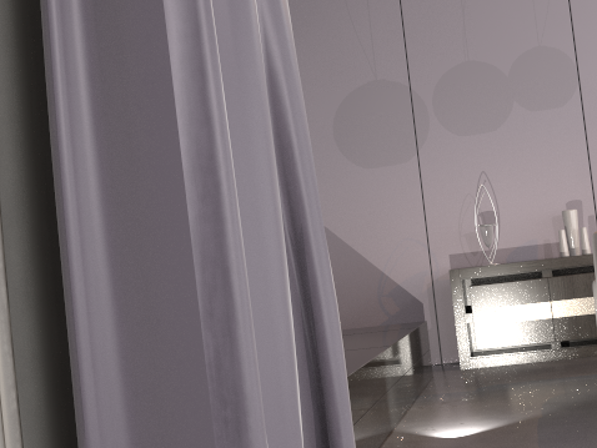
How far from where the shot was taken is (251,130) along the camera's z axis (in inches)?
41.2

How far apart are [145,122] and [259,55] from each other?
0.74 feet

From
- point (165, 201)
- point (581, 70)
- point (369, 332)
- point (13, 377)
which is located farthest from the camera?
point (581, 70)

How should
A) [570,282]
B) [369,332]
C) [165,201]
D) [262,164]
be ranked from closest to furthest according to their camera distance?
[165,201]
[262,164]
[369,332]
[570,282]

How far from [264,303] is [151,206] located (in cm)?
19

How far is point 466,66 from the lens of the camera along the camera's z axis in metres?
6.54

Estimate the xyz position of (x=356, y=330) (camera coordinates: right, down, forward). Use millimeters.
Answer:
(307, 557, 5832)

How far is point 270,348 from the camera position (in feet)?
3.37

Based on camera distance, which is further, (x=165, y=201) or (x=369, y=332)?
(x=369, y=332)

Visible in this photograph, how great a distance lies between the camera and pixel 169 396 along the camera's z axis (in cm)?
87

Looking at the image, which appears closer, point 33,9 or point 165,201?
point 165,201

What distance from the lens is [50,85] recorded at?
873 mm

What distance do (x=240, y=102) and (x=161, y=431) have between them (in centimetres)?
33

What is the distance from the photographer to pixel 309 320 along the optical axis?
1459mm

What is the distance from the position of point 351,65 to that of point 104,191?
19.3 feet

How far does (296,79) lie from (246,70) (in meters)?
0.43

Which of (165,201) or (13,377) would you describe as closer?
(165,201)

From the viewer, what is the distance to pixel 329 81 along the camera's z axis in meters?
6.71

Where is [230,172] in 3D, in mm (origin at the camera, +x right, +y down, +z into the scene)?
(-59, -45, 967)

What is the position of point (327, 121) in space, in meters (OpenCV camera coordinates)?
(0.18, -0.62, 6.70)

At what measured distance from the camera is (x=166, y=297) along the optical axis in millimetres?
874

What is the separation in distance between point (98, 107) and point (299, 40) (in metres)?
5.95

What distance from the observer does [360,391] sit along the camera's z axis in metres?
3.58
